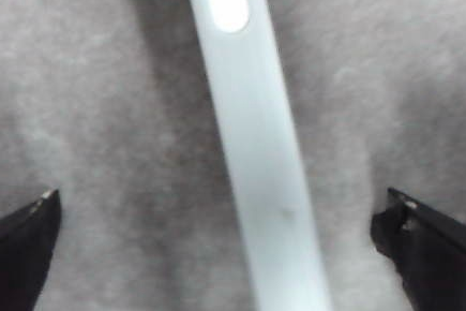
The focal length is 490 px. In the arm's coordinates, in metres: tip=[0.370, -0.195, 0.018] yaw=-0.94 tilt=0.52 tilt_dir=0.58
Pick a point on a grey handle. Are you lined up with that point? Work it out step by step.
Grey handle: at (245, 120)
Going straight down, the gripper lands at: (221, 206)
Offset right in the picture ≈ 0.007 m
Offset up in the picture ≈ 0.022 m
Picture right, in the arm's axes = (cos(yaw), sin(yaw)) = (cos(-0.94), sin(-0.94)) = (0.590, -0.808)
Picture up, in the arm's axes = (-sin(yaw), cos(yaw)) = (0.808, 0.590)
Move = offset right * picture right + offset up * picture up = 0.007 * (0.590, -0.808) + 0.022 * (0.808, 0.590) = (0.022, 0.007) m
Goal = tip + move = (0.370, -0.195) + (0.022, 0.007) = (0.392, -0.188) m
Distance to move = sqrt(0.022^2 + 0.007^2) = 0.023 m
Lined up (within 0.02 m)? 0.023 >= 0.02, so no
